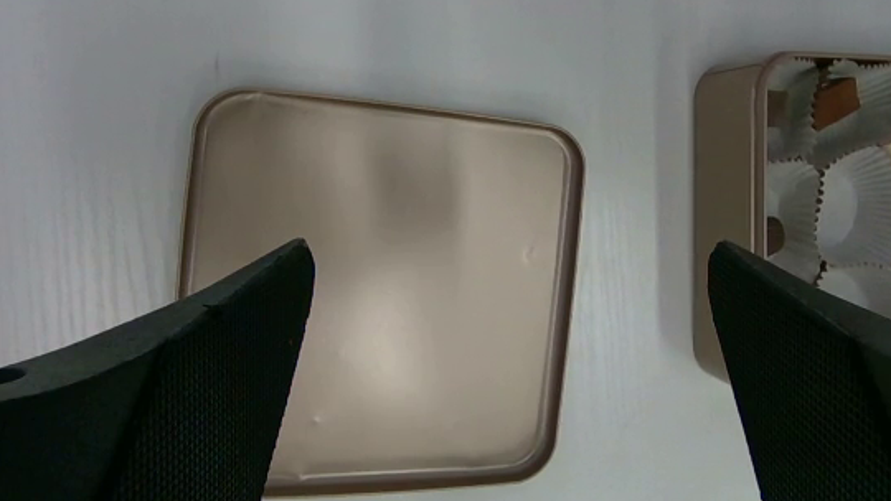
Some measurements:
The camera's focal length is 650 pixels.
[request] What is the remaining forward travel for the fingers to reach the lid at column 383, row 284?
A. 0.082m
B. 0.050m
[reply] A
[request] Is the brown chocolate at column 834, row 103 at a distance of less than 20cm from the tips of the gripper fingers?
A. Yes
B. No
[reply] B
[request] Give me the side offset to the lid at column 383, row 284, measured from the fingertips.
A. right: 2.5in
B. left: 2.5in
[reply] B
